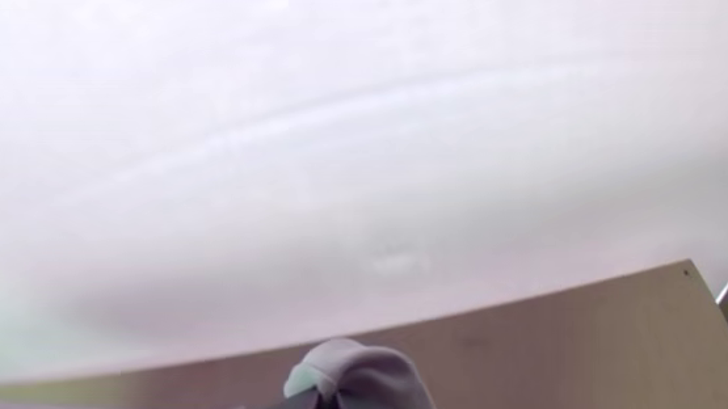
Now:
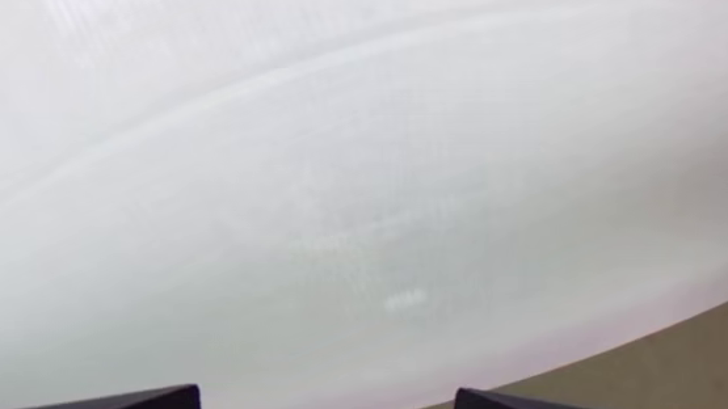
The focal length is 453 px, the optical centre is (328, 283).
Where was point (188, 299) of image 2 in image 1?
[366, 225]
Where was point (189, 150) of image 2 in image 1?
[401, 138]
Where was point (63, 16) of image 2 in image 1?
[352, 50]
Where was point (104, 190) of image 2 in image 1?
[341, 153]
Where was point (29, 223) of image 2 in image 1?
[277, 166]
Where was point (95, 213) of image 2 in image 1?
[329, 165]
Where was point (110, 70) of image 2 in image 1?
[372, 87]
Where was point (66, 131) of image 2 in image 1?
[330, 115]
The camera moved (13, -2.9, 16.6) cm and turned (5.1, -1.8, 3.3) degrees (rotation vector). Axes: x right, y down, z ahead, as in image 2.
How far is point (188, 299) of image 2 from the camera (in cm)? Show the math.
In image 1: (366, 225)
Lens distortion: small
Corrected for the turn = (366, 225) rotated by (-5.1, 1.8, -3.3) degrees = (378, 263)
Disparity in x = 378 - 188 = 190 px
Pixels from centre = 378 - 328 = 50 px
Depth = (focal length × move right - pixels from centre × move ahead) / disparity = (453 × 13 - 50 × 16.6) / 190 = (5889 - 830) / 190 = 5059 / 190 = 26.6 cm
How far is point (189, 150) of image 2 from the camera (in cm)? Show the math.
In image 1: (401, 138)
Lens distortion: too large to triangulate
Depth by eye ≈ 19.6 cm
